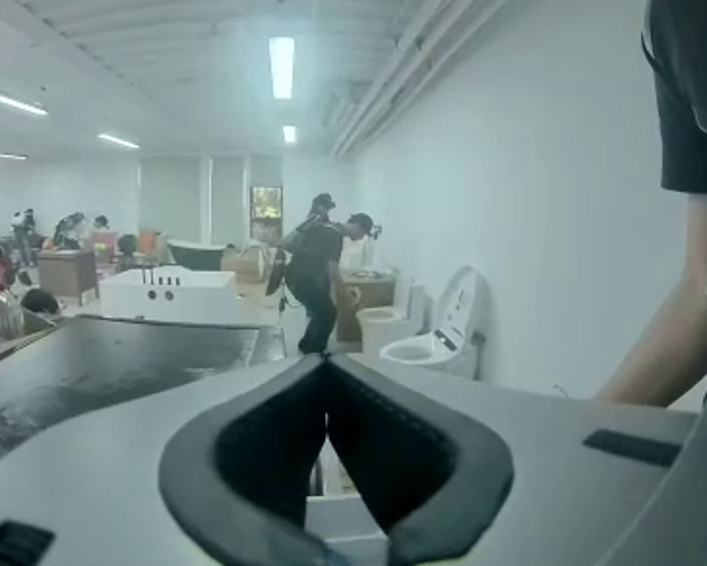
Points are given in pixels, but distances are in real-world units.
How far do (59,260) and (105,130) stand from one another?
2.115m

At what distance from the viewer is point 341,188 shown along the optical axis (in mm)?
4847

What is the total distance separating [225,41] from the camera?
5.713 ft

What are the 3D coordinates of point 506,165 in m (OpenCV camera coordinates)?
(0.949, -0.670, 1.602)

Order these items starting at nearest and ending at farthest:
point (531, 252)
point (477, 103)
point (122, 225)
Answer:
point (531, 252), point (477, 103), point (122, 225)

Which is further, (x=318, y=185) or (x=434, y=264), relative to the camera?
(x=318, y=185)

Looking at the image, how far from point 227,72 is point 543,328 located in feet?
11.080

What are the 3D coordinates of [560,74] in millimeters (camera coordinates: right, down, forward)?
(1059, -942, 1063)

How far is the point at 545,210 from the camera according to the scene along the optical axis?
4.508ft

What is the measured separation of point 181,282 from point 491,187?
2.948 meters

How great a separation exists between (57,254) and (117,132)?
2097 mm

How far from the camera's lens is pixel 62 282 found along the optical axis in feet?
9.027

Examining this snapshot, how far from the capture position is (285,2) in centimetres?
140.0

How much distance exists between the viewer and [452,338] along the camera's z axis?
2063 millimetres

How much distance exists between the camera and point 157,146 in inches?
140.16

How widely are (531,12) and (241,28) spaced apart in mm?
1871

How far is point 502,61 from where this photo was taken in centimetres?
139.8

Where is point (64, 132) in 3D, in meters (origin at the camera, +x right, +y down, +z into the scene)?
(-4.475, -2.128, 2.829)

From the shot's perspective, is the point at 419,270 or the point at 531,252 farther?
the point at 419,270

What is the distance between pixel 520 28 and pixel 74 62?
11.484ft

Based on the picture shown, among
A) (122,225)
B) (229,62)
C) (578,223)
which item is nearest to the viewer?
(578,223)

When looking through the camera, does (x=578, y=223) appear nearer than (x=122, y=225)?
Yes

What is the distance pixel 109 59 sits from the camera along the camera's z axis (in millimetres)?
1645
